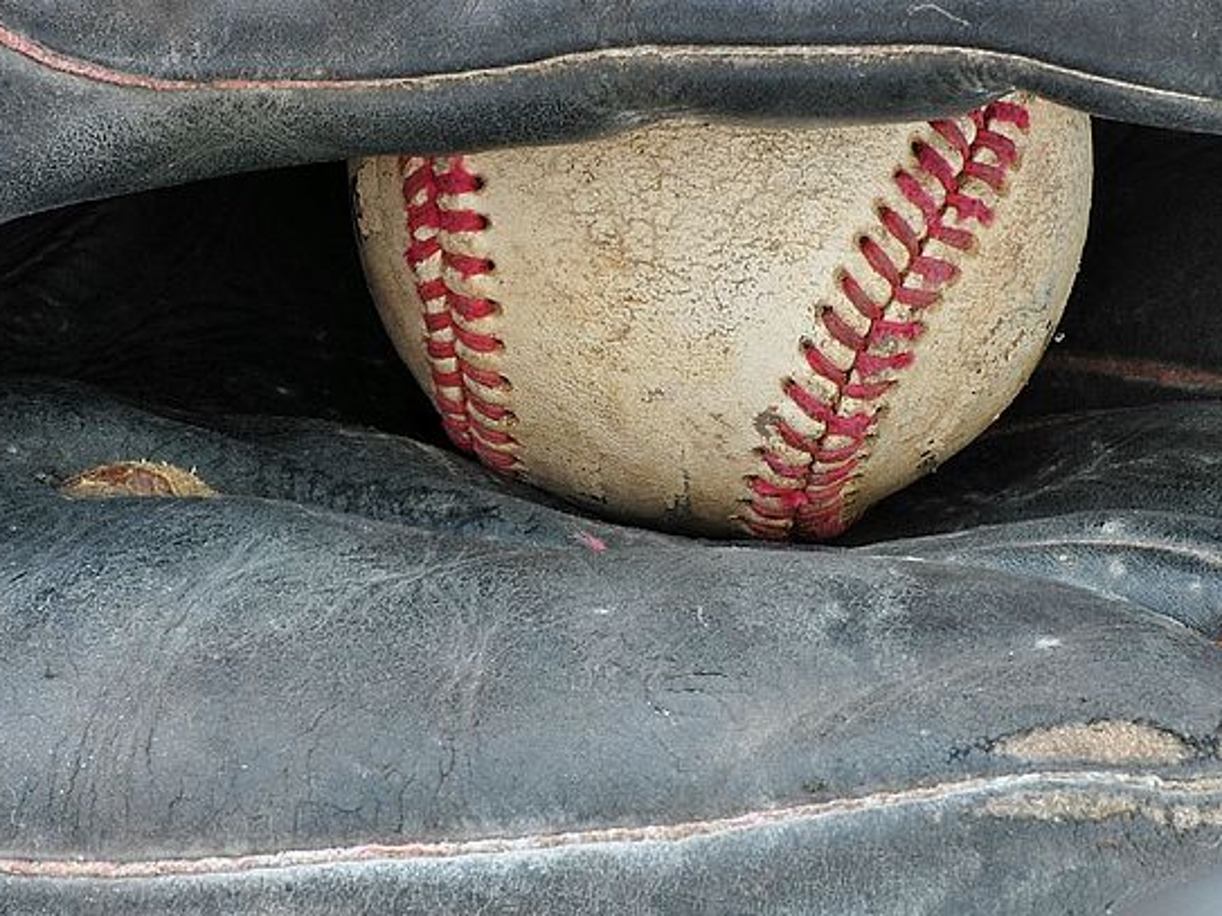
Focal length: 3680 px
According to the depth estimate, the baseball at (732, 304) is 36.4 centimeters from the camera.
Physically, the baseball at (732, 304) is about 6.8 centimeters in length.
